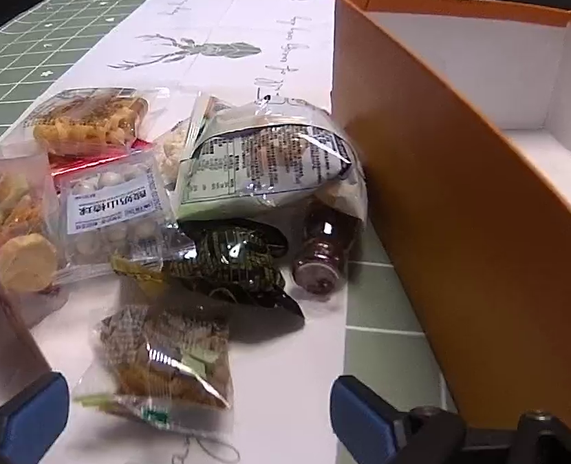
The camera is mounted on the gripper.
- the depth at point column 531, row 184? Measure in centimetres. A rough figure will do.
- 16 centimetres or so.
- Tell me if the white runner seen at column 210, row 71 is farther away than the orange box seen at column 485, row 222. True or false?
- True
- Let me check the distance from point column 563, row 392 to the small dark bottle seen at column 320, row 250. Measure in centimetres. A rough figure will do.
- About 15 centimetres, straight-line.
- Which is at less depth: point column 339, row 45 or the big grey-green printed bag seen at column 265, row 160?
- Going with the big grey-green printed bag seen at column 265, row 160.
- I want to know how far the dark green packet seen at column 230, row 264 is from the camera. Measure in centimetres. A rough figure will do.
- Somewhere near 25 centimetres.
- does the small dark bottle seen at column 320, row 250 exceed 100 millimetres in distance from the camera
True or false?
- True
